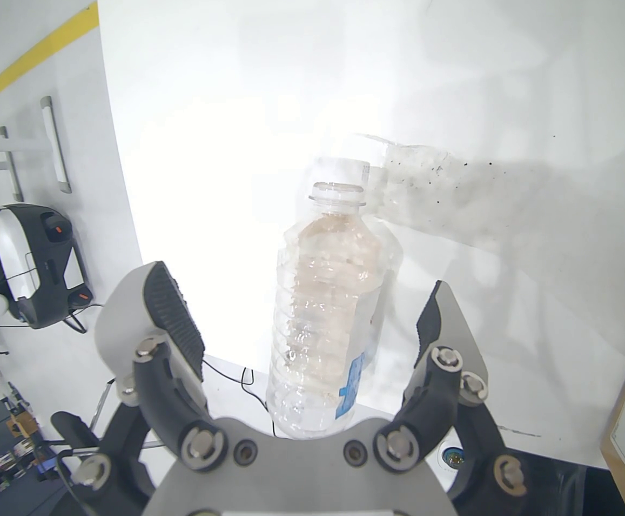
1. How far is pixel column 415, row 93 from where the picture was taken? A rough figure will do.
14 cm
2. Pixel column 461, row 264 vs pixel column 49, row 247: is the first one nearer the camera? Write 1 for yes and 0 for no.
1
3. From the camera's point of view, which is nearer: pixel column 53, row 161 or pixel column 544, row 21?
pixel column 544, row 21
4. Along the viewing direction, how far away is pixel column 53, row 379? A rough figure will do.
216 cm
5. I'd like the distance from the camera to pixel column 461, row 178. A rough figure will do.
15 cm
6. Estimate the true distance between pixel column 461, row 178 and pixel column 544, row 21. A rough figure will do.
8 cm
